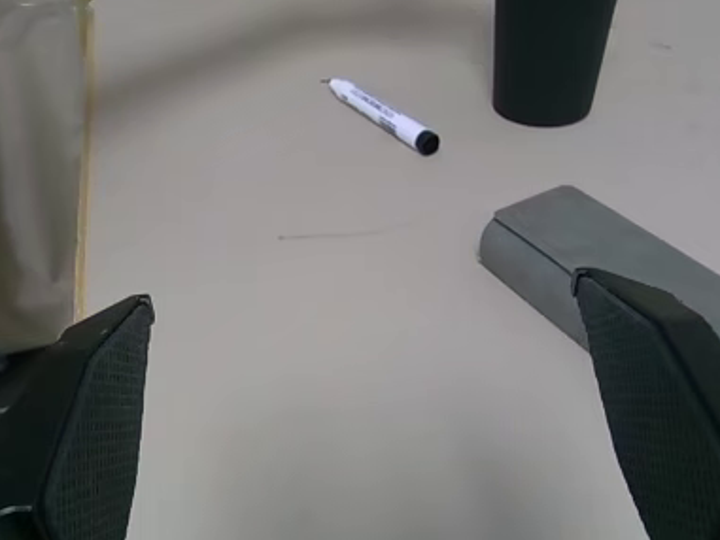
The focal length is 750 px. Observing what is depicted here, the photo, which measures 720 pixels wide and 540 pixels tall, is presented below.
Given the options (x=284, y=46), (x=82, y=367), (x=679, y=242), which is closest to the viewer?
(x=82, y=367)

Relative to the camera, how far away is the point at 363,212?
395mm

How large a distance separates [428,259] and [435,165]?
0.295ft

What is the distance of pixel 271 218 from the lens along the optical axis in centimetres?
39.4

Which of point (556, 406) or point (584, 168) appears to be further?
point (584, 168)

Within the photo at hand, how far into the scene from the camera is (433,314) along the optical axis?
331 millimetres

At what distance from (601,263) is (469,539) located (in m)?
0.13

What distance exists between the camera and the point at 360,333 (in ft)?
1.06

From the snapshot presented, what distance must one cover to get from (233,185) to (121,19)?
313 millimetres

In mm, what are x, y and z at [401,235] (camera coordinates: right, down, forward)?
(20, -18, 379)

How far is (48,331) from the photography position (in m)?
1.40

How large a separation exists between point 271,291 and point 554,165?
0.610ft

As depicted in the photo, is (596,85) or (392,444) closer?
(392,444)

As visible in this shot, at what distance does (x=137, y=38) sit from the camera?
60.1 centimetres

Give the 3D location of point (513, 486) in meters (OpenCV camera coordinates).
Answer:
(0.053, 0.075, 0.260)

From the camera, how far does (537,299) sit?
330mm

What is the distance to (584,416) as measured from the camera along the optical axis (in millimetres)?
285

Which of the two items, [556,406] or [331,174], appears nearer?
[556,406]

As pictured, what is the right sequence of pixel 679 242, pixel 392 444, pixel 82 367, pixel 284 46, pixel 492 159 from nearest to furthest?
pixel 82 367 < pixel 392 444 < pixel 679 242 < pixel 492 159 < pixel 284 46

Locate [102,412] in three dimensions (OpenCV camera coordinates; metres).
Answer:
(-0.035, 0.020, 0.100)

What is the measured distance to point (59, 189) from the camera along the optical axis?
50.76 inches

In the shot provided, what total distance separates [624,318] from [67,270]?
140.8 cm

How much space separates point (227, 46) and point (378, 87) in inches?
5.72
